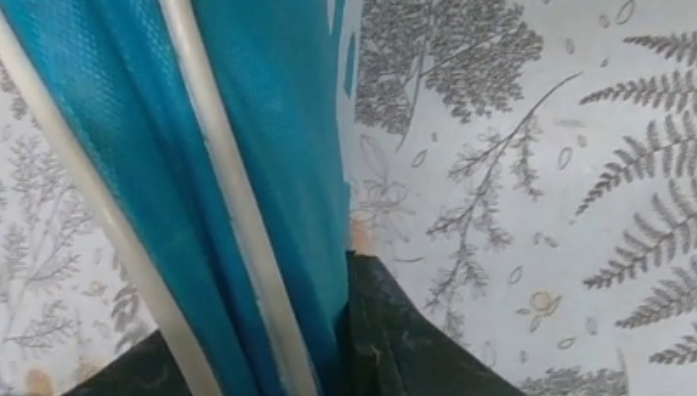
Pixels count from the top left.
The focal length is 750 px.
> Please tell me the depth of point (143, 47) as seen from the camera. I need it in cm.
about 8 centimetres
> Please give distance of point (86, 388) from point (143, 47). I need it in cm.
about 4 centimetres
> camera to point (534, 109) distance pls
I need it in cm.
about 30 centimetres
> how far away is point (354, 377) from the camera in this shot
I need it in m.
about 0.10 metres
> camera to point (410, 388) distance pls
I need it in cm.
about 8 centimetres
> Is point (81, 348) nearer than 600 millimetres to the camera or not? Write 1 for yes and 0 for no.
1
